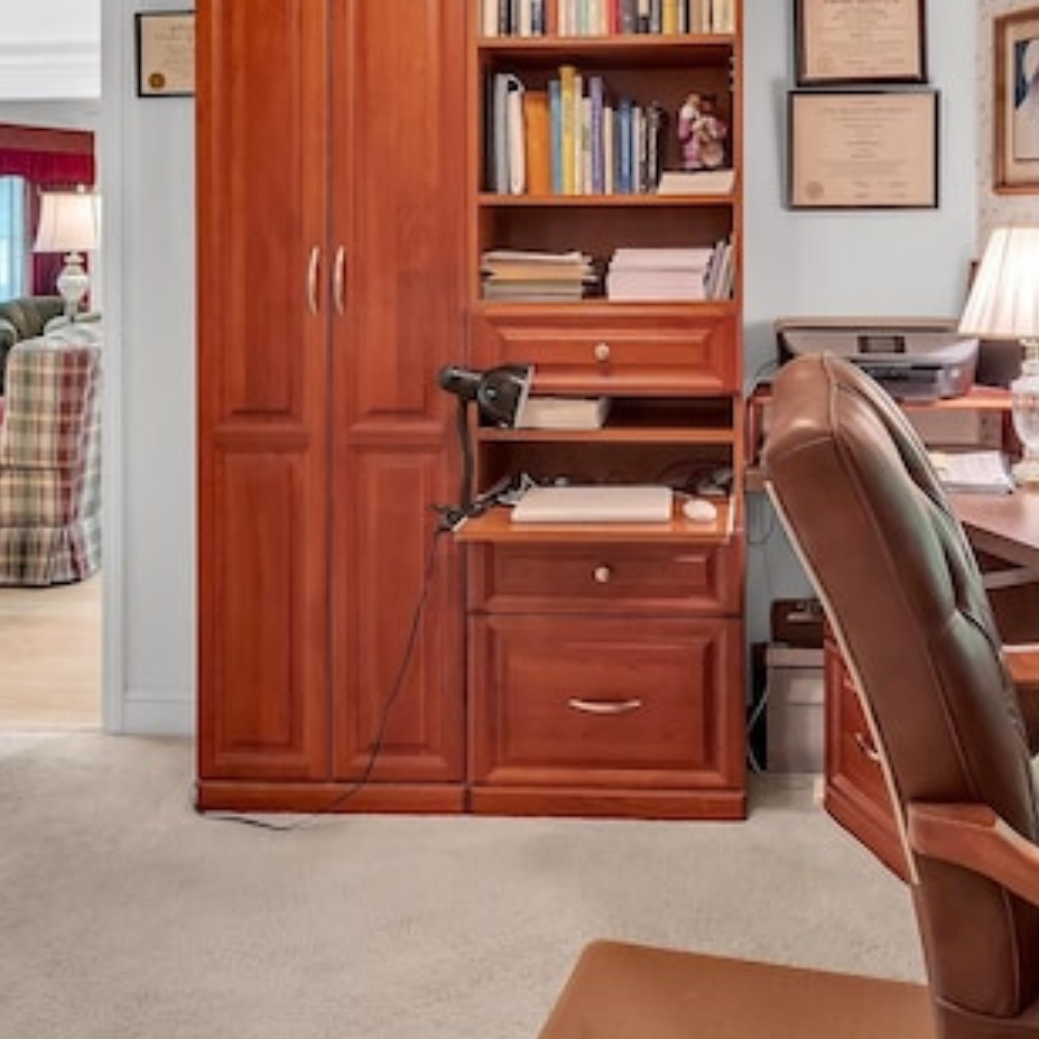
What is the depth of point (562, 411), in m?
3.139
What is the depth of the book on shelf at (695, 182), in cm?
317.4
